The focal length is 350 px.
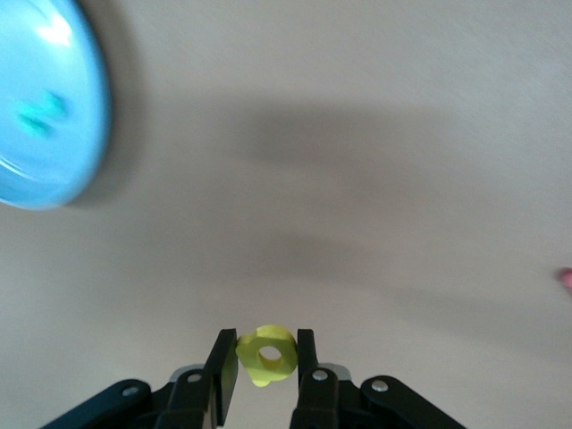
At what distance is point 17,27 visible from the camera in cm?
25.0

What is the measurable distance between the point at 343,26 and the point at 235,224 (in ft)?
0.486

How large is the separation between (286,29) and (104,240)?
9.13 inches

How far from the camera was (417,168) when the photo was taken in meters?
0.207

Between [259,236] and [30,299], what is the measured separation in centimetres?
28.7

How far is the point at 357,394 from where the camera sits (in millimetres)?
113

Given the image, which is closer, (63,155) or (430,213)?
(430,213)

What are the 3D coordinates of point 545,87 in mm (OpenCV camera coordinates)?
(131, -67, 175)

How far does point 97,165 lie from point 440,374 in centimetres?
30.8

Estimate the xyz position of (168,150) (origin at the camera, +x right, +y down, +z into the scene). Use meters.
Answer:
(-0.088, -0.050, 0.253)

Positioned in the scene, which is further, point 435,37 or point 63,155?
point 63,155

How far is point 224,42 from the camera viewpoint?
0.214m

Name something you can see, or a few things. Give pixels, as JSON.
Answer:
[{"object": "small yellow letter", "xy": [266, 356]}]

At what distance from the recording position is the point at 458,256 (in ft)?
0.716

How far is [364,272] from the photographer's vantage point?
0.241 meters

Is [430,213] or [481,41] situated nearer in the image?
[481,41]

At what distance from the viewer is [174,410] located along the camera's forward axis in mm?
94

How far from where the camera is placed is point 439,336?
24.1 centimetres
